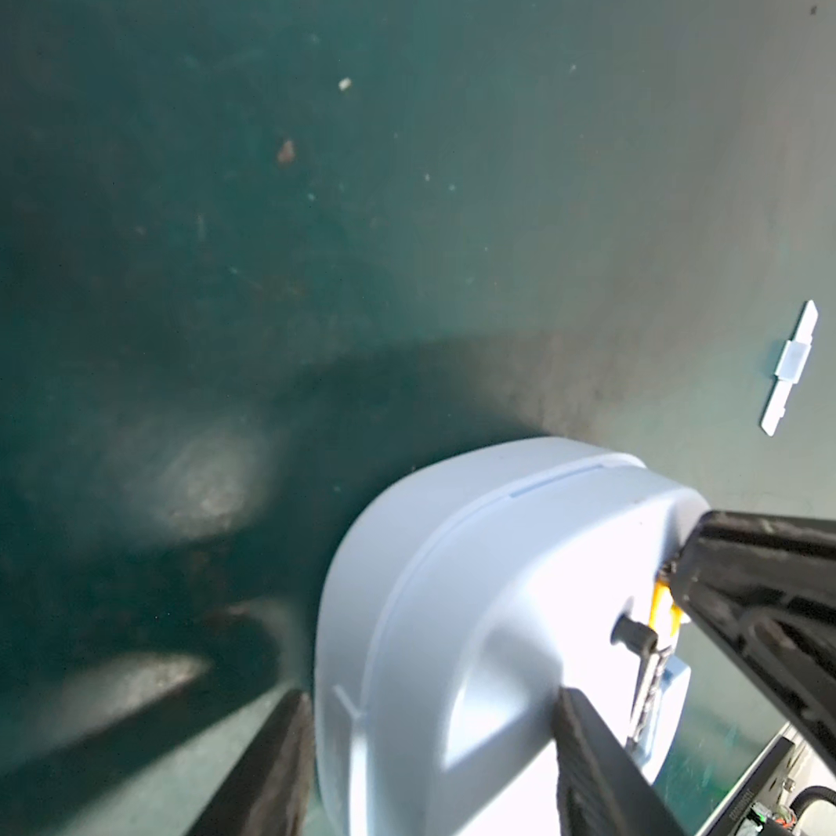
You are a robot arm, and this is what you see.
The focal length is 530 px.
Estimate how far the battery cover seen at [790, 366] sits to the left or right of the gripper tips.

right by 15.6 cm

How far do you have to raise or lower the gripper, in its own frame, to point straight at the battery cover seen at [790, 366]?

up by 0.8 cm

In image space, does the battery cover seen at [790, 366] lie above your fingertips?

yes

